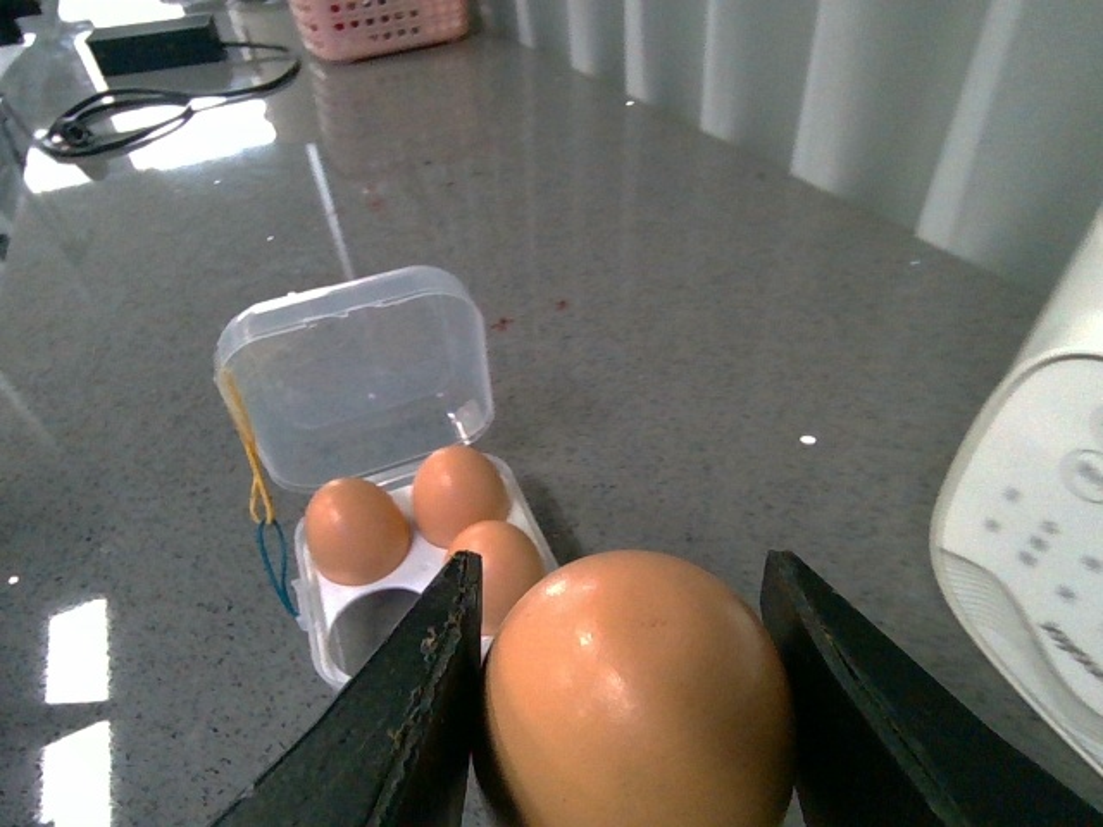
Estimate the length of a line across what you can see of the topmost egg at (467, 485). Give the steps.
Actual size ≈ 3.9 cm
Edges: (414, 513), (497, 471)
Size in pixels = sqrt((497 - 414)^2 + (513 - 471)^2) = 93 px
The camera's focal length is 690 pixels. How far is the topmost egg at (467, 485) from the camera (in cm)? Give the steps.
Distance = focal length * actual size / size in pixels = 690 * 3.9 / 93 = 28.9 cm
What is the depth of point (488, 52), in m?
1.003
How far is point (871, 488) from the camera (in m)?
0.345
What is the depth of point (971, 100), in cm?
46.9
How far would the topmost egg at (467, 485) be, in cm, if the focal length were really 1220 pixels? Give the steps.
Distance = focal length * actual size / size in pixels = 1220 * 3.9 / 93 = 51.2 cm
